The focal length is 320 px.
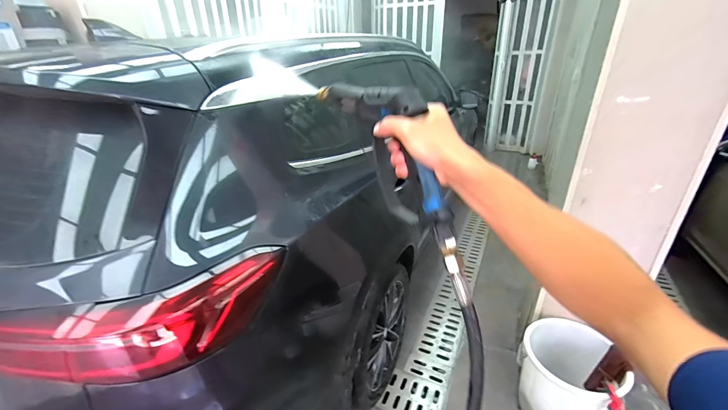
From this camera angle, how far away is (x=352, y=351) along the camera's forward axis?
4.154 ft

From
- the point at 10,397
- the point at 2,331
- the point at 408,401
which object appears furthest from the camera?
the point at 408,401

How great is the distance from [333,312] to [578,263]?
6.188ft

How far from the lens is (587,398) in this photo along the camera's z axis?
1.319m

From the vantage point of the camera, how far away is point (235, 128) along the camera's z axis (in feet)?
4.690

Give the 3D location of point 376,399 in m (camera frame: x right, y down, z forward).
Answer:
(0.062, 0.963, 1.597)

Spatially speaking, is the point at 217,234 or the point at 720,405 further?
the point at 217,234

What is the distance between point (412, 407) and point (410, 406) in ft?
0.044

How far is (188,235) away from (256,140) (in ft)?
2.376

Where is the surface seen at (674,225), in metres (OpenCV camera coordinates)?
(1.255, 0.084, 1.303)

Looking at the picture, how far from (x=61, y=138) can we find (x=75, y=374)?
63.9 cm

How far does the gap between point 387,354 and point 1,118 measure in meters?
1.679

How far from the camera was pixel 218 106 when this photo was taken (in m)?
0.836

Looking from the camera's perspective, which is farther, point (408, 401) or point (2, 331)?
point (408, 401)

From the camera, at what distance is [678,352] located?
0.268 m

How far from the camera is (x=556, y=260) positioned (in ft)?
1.102

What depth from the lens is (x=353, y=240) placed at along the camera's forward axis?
188.2cm

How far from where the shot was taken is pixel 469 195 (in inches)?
14.63

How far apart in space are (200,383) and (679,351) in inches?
36.71

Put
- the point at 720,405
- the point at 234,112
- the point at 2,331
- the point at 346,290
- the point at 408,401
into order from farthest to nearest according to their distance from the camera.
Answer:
1. the point at 346,290
2. the point at 408,401
3. the point at 234,112
4. the point at 2,331
5. the point at 720,405

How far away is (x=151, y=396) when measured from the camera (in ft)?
2.416

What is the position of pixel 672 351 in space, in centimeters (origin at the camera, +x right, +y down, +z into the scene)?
(25.9, 12.3, 27.1)

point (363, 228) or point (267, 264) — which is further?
point (363, 228)
